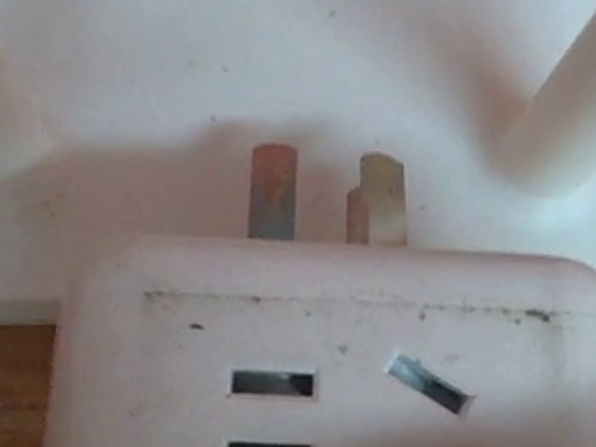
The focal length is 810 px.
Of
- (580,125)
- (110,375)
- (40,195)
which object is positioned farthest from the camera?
(40,195)

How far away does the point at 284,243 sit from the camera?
0.259 ft

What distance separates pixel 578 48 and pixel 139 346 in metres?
0.06

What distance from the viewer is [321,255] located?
0.08 metres

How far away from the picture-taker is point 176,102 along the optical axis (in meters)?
0.13

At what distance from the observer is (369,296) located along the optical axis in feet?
0.25

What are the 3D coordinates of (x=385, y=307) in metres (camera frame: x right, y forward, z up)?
(0.008, 0.076, -0.008)

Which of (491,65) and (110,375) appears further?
(491,65)

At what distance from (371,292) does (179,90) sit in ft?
0.21

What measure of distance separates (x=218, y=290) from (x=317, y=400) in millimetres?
14

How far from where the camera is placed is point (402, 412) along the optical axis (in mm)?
73

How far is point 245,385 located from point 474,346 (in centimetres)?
2.2

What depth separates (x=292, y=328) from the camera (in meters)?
0.07

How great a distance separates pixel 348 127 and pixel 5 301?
0.189 ft

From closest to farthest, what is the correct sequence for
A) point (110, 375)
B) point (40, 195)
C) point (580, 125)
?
1. point (110, 375)
2. point (580, 125)
3. point (40, 195)

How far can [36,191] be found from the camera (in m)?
0.12

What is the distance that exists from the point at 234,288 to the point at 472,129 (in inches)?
2.59

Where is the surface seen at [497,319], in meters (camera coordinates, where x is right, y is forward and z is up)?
(0.019, 0.076, -0.009)

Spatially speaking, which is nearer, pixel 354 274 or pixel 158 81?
pixel 354 274

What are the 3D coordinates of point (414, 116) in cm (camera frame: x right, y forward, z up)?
(1.8, 12.8, 1.7)

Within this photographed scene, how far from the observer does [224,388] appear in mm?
73

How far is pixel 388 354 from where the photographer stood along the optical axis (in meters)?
0.07
